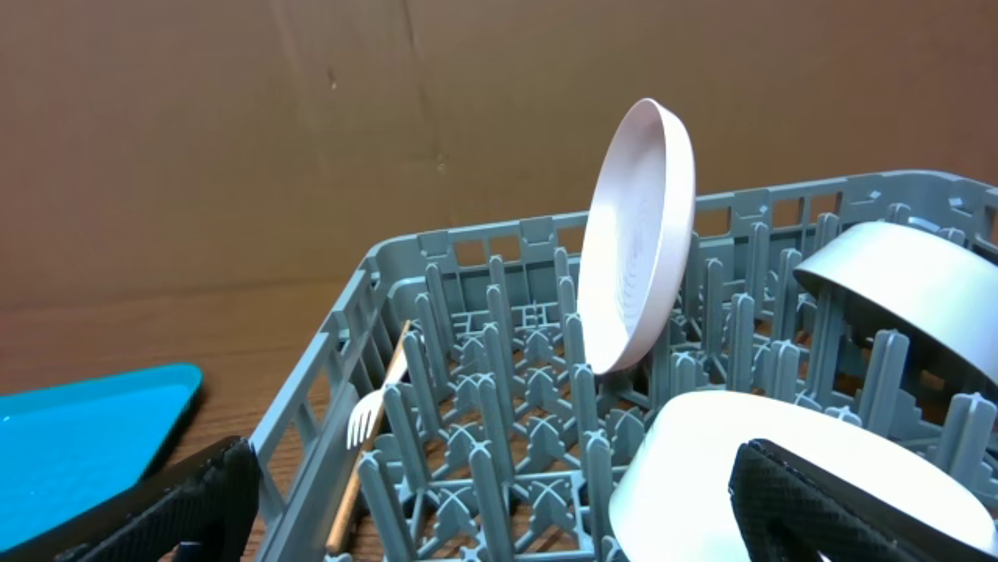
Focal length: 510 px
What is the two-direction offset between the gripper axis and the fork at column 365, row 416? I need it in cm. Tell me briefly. It's 8.3 cm to the left and 14.0 cm down.
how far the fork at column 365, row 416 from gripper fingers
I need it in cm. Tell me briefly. Around 24.4 cm to the fork at column 365, row 416.
